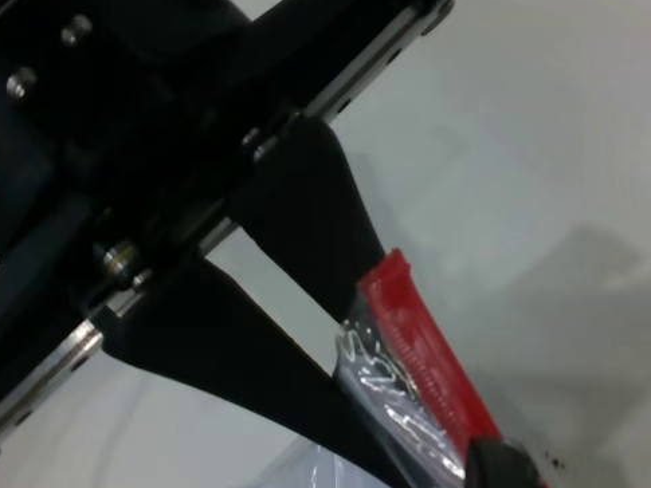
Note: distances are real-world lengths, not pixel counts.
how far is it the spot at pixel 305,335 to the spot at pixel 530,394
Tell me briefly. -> Approximately 9.2 centimeters.
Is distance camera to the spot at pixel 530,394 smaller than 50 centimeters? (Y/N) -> Y
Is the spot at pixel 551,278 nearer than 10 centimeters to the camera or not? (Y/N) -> N
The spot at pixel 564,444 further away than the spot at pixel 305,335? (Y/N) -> N
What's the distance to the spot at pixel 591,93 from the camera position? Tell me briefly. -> It's about 29.0 centimeters away.
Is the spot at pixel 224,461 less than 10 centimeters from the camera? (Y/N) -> N
